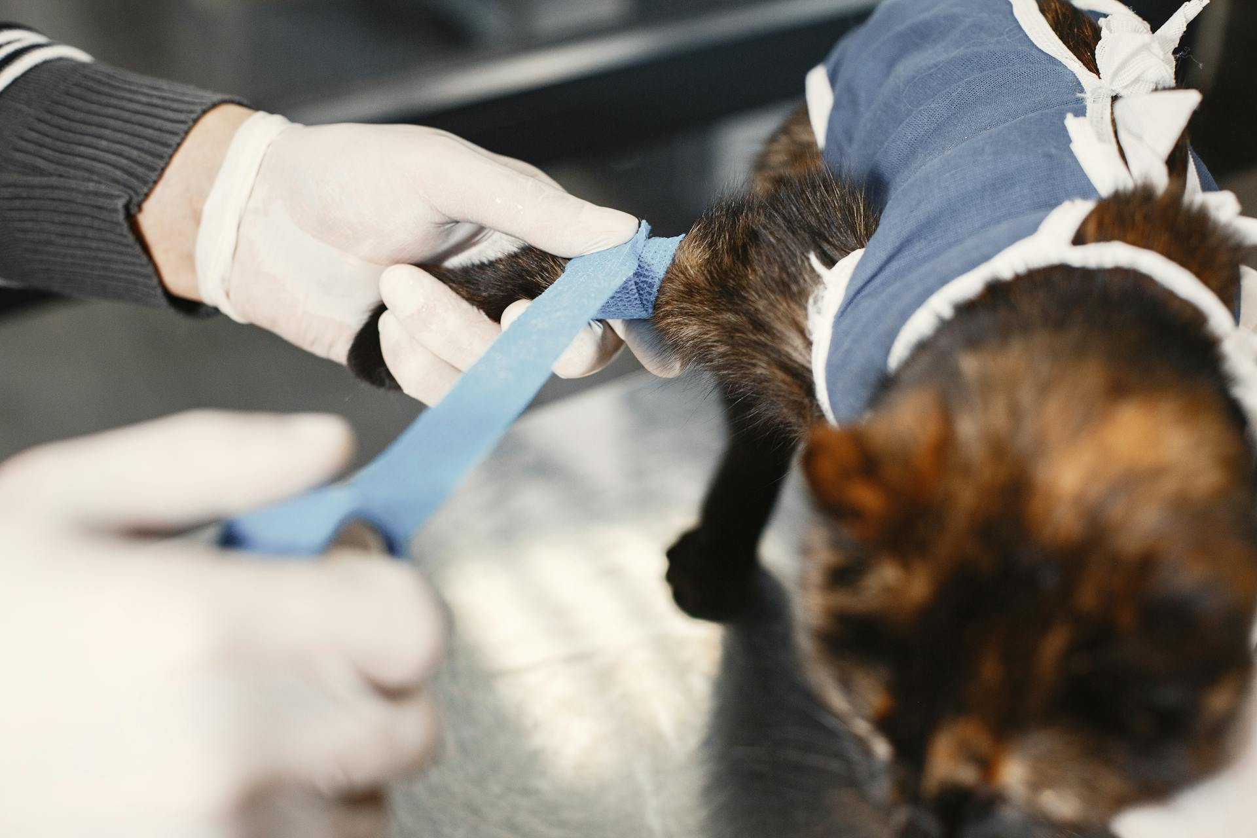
Prompt: I'm curious how wide the white latex glove at (x=381, y=218) is. [cm] Tell me briefly.
Response: Close to 8.9 centimetres.

Prompt: What depth would a depth sensor at the camera report for the white latex glove at (x=381, y=218) in cm? Tell me briefly.
Response: Close to 42.8 centimetres.

